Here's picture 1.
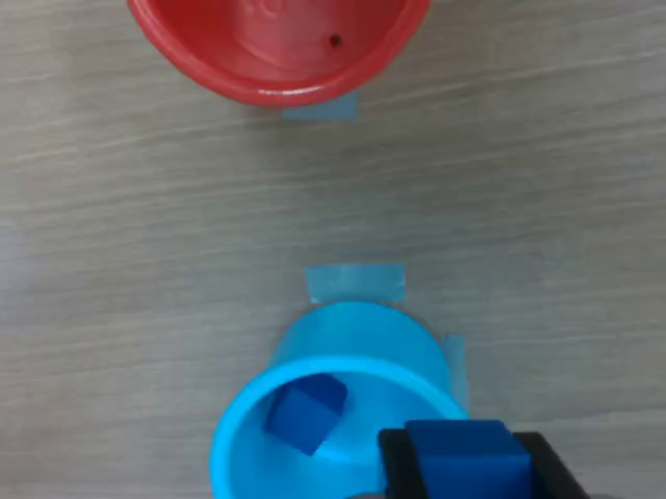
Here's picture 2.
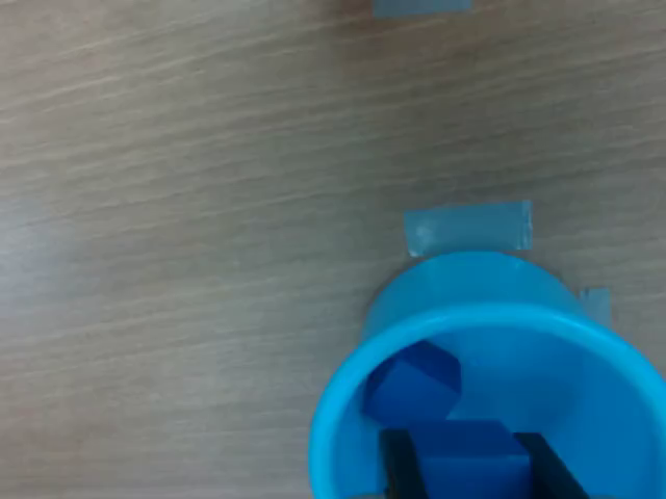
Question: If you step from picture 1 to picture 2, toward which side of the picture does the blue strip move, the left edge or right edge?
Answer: right edge

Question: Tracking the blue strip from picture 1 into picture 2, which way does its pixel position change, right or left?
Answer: right

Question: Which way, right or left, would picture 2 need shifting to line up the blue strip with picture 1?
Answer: left

